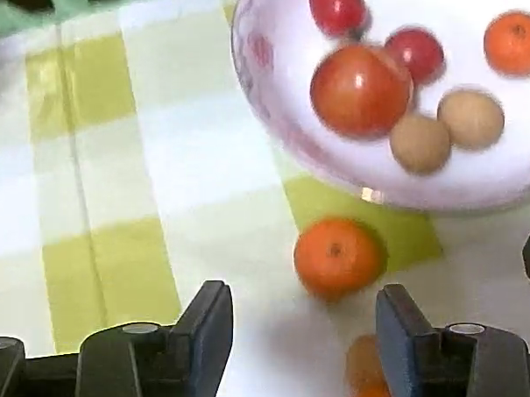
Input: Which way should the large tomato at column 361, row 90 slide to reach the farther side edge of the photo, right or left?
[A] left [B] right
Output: [A] left
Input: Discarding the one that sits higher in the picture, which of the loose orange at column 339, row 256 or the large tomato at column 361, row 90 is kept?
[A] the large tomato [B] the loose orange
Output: [B] the loose orange
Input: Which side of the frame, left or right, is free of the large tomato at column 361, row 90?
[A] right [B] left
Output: [B] left
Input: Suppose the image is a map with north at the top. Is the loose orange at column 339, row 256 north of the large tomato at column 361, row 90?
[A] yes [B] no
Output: [B] no
